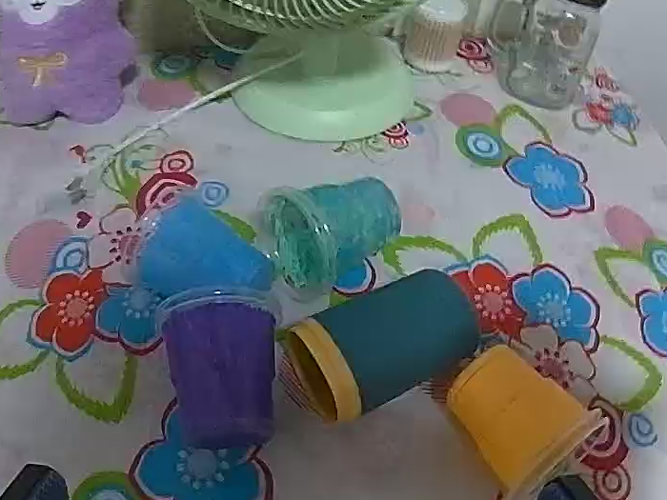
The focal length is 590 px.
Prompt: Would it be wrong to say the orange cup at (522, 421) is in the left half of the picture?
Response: yes

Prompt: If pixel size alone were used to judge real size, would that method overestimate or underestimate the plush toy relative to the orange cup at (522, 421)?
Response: underestimate

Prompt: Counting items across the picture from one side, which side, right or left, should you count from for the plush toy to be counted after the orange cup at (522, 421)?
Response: right

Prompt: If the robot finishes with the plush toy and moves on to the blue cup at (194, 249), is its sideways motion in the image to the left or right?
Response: right

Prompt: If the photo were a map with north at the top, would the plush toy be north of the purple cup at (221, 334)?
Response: yes

